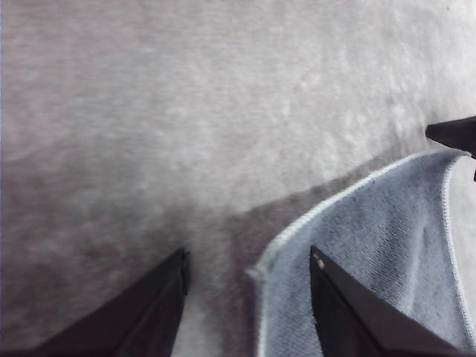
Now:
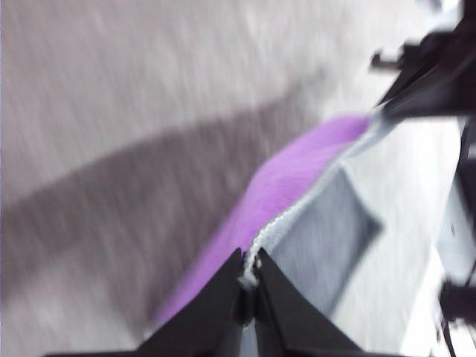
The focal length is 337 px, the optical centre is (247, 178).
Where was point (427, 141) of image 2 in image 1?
out of view
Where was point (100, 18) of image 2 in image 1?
[287, 117]
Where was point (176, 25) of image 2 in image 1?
[342, 129]
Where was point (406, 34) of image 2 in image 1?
out of view
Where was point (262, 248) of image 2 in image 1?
on the gripper
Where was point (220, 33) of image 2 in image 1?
[373, 140]
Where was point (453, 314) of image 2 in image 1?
out of view
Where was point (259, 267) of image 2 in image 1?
on the gripper
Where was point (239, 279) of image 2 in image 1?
on the gripper
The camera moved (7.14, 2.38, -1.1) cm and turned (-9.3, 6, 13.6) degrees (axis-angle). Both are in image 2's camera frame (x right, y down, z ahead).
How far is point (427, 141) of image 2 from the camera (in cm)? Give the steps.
In image 1: out of view, so can't triangulate
Estimated depth: about 56.4 cm
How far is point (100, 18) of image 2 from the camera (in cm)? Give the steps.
In image 1: (287, 117)
Lens distortion: small
Corrected for the turn = (287, 117) rotated by (9.3, -6, -13.6) degrees = (230, 55)
Parallax in x = 230 - 100 = 130 px
Pixels from centre = 230 - 247 = -17 px
Depth = (focal length * move right - pixels from centre * move ahead) / parallax = (337 * 7.14 - (-17) * (-1.1)) / 130 = (2406.18 - 18.7) / 130 = 2387.48 / 130 = 18.4 cm
